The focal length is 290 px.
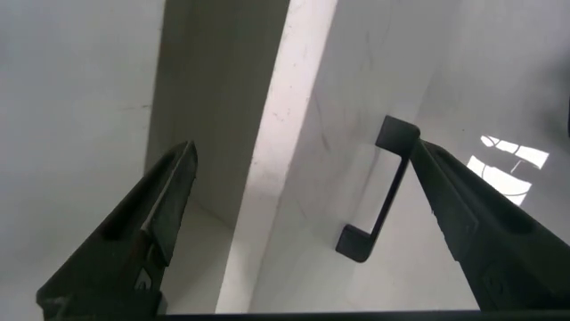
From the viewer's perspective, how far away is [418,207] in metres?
0.61

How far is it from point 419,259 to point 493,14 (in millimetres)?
485

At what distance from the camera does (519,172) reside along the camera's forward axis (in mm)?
511

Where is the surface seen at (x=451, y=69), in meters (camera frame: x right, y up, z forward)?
(0.323, 0.180, 0.560)

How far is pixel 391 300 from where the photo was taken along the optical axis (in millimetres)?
659

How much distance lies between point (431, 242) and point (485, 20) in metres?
0.43

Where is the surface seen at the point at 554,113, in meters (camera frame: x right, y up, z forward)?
(0.449, 0.081, 0.480)

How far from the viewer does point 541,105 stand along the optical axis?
1.604 feet

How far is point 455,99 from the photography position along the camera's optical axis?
1.832 ft

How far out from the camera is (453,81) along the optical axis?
559mm

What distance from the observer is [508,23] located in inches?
19.95

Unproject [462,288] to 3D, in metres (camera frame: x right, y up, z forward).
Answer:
(0.356, -0.249, 0.574)

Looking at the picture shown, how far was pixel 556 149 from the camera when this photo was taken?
18.99 inches

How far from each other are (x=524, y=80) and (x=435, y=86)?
0.14m

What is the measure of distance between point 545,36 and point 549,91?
0.09m

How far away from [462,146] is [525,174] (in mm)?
107

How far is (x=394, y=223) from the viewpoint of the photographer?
2.093 feet
